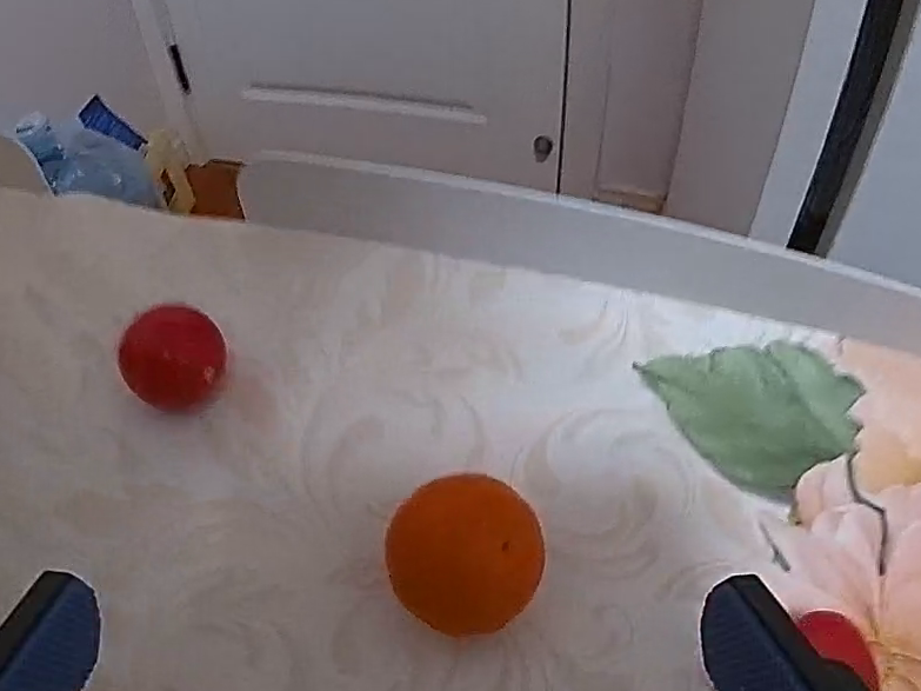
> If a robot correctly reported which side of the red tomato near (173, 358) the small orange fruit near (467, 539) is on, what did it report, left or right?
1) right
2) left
1)
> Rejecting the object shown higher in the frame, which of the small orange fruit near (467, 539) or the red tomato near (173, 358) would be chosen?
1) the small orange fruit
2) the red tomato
1)
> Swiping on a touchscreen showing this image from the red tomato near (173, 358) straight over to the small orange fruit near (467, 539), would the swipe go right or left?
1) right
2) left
1)
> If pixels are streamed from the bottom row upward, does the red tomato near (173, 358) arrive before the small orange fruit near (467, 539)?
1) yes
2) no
2)
